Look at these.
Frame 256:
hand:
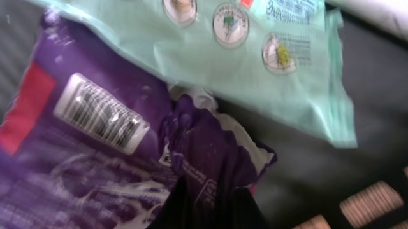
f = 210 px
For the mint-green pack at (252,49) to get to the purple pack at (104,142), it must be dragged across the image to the left.
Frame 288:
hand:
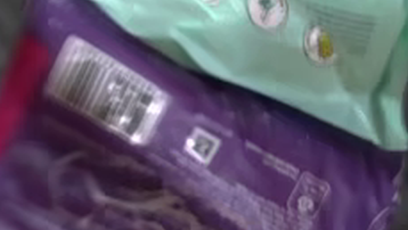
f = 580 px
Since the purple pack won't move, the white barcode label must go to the right in the image to meet it.
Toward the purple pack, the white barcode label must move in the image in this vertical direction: down.
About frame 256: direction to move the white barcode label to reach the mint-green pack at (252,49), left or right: right
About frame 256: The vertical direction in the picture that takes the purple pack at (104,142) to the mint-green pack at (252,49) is up.
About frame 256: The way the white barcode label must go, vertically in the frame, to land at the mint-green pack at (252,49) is up.
